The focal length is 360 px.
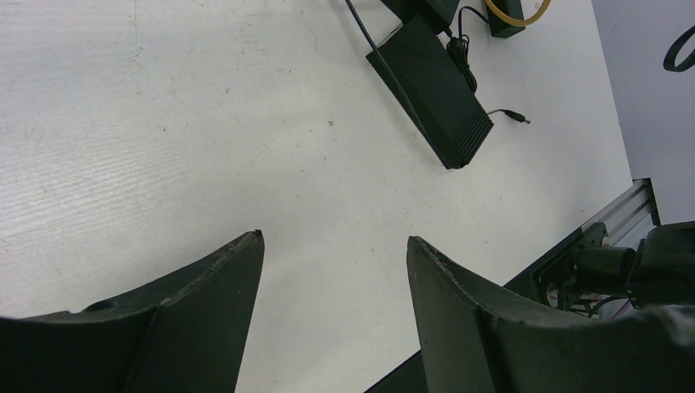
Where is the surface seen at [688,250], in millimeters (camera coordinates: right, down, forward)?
(356, 51, 363)

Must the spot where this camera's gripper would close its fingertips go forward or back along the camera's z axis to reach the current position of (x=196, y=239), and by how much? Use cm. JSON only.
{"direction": "forward", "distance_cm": 8.5}

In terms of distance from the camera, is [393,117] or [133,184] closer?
[133,184]

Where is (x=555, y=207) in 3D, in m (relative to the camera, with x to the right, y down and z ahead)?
(0.282, 0.009, 0.472)

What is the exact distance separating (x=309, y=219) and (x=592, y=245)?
0.444 m

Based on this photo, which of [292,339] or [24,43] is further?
[292,339]

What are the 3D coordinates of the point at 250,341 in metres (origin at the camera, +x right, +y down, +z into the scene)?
(-0.067, 0.099, 0.248)

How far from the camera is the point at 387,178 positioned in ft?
1.062

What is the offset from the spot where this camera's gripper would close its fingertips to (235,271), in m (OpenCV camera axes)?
(-0.031, 0.006, -0.034)

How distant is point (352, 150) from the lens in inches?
12.02

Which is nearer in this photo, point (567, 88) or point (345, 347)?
point (345, 347)

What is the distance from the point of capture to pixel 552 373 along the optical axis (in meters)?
0.049

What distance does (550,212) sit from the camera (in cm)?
46.5

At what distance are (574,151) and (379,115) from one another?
1.162ft

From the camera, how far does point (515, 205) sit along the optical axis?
42.5 centimetres

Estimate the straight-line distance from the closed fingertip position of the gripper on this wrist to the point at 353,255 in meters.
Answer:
0.152

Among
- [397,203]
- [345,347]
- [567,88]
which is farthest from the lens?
[567,88]

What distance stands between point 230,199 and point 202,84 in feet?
0.267

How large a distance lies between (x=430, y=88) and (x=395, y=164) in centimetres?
7.6

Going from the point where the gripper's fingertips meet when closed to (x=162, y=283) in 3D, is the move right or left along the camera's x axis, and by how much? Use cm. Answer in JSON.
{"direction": "left", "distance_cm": 4.2}

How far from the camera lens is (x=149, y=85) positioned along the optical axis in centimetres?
22.6

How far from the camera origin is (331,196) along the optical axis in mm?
291

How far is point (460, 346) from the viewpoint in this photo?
7.9 centimetres

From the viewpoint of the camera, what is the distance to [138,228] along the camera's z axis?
217 mm

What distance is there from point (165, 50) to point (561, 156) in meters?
0.495

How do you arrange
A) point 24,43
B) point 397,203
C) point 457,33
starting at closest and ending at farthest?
point 24,43 → point 397,203 → point 457,33

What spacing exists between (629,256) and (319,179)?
1.303 feet
